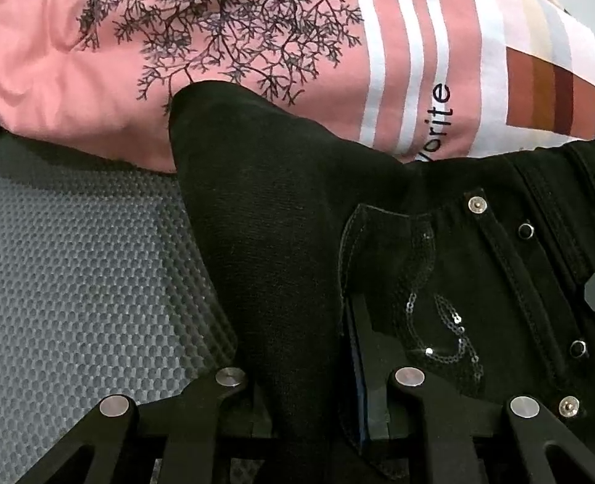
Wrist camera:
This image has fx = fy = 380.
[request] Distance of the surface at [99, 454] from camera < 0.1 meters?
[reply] yep
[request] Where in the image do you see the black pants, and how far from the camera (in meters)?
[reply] [439, 249], 0.163 meters
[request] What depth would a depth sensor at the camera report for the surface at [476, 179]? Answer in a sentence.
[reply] I'd say 0.178 meters.
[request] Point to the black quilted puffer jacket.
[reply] No black quilted puffer jacket in view, so I can't say.
